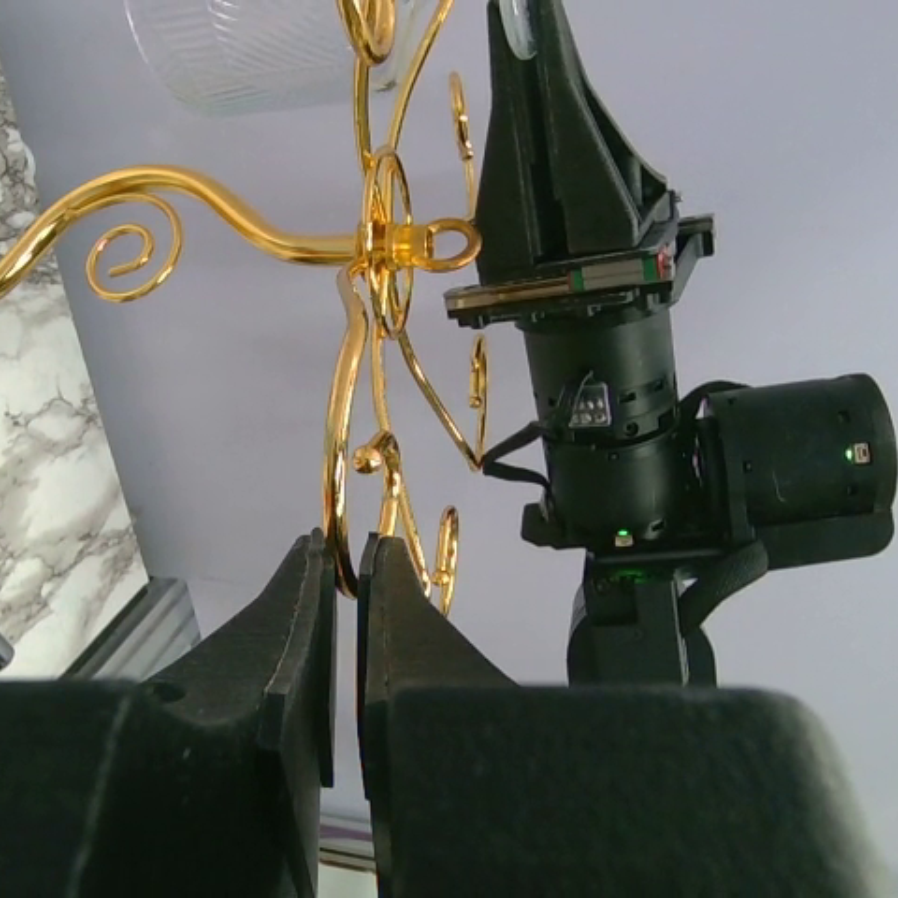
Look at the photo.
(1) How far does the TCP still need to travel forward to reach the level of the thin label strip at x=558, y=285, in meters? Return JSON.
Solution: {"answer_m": 0.121}
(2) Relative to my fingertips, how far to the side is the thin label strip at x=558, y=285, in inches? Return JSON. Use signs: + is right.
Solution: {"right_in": 2.5}
